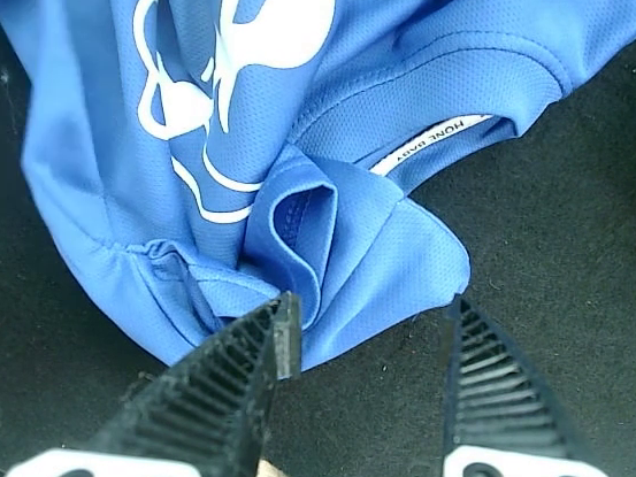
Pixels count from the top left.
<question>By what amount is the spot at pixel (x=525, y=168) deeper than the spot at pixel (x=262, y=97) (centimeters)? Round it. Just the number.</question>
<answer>7</answer>
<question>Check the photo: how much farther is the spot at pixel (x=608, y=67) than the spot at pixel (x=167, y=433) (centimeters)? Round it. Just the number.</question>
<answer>11</answer>
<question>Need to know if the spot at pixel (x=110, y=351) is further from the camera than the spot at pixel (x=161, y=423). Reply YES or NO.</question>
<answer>YES</answer>
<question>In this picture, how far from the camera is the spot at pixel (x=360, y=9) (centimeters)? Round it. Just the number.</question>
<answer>17</answer>
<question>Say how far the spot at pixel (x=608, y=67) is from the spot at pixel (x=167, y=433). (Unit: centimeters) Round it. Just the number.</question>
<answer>20</answer>
